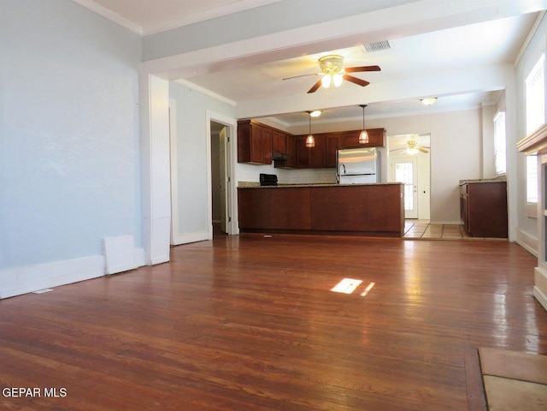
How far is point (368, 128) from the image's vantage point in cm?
856

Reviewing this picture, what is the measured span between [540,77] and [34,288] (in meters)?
5.38

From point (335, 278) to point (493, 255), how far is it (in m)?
2.20

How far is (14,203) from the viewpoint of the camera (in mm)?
2691

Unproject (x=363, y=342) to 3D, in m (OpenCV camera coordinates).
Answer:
(0.42, 0.64, 1.65)

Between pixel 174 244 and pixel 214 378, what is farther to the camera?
pixel 174 244

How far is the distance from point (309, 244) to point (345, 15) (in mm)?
3217

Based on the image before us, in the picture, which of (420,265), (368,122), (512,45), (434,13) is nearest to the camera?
(434,13)

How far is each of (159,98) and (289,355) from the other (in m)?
3.33

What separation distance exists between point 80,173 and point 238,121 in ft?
13.9

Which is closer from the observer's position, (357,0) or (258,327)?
(258,327)

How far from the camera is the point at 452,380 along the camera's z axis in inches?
51.0

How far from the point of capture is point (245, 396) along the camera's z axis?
1.21m

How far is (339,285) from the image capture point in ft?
9.05

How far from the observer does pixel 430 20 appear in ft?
9.02

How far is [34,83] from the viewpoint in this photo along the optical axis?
9.37ft

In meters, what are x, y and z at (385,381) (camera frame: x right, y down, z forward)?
(0.41, 0.64, 1.29)

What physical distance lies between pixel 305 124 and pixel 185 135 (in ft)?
14.0

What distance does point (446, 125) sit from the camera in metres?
7.94

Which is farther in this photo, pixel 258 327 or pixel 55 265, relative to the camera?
pixel 55 265

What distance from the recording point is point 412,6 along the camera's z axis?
2.77 m

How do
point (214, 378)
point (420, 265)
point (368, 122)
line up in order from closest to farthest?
point (214, 378)
point (420, 265)
point (368, 122)

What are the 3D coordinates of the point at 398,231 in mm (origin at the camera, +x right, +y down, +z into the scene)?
(2086, 434, 5938)
